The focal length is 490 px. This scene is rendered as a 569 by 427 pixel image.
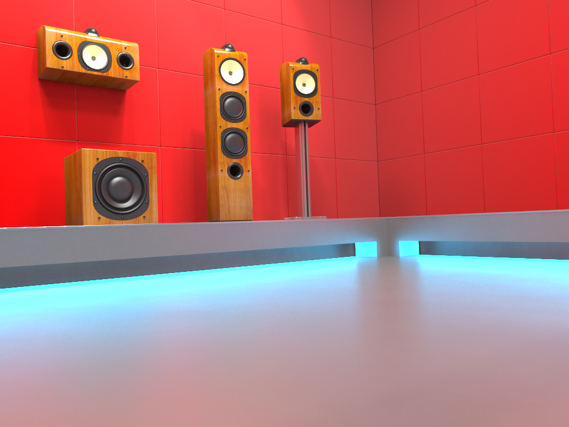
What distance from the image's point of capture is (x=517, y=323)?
1052mm

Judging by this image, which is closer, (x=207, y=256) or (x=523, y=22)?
(x=207, y=256)

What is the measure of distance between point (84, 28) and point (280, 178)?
1623 mm

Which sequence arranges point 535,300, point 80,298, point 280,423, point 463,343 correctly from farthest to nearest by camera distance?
point 80,298
point 535,300
point 463,343
point 280,423

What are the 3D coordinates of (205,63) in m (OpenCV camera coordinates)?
(-0.48, -0.91, 2.98)

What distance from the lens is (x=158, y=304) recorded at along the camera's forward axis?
1.48m

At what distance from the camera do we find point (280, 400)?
2.10 ft

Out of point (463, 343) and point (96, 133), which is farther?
point (96, 133)

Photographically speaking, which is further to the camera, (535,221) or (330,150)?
(330,150)

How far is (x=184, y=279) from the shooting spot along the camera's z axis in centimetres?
219

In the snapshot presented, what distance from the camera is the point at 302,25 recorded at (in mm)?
3870

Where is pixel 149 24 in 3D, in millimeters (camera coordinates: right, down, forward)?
(-857, -1199, 3123)

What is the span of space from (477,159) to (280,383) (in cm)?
323

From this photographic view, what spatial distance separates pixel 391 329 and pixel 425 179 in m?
3.07

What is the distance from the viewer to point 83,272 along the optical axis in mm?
2269

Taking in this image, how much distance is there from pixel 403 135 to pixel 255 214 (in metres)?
1.47

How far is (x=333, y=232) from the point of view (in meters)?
2.92

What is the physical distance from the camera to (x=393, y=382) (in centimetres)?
69

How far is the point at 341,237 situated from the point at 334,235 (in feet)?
0.19

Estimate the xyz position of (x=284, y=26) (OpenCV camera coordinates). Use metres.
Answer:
(0.00, -1.42, 3.76)

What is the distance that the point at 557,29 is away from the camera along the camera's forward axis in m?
3.09

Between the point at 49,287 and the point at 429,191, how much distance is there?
2.85 m

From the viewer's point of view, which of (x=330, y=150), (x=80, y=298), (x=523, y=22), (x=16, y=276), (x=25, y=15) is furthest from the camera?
(x=330, y=150)
